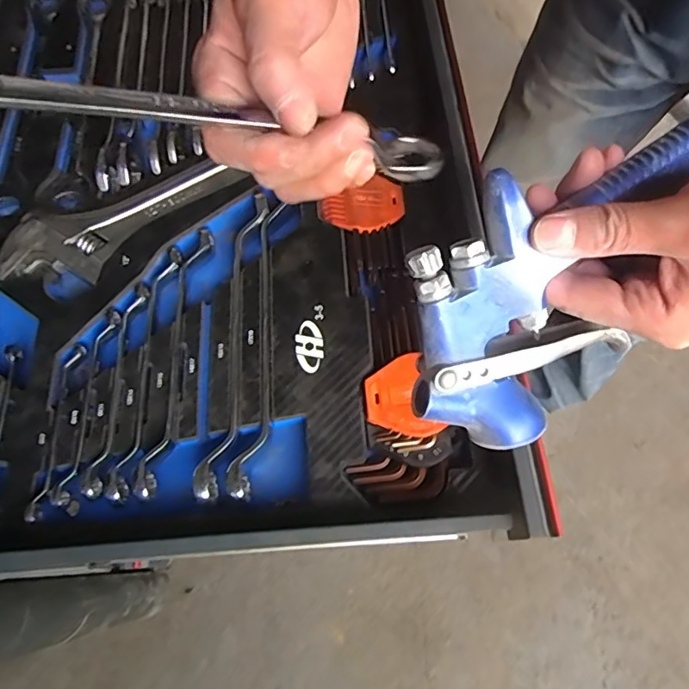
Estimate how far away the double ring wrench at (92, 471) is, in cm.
35.3
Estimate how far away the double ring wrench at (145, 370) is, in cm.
36.0
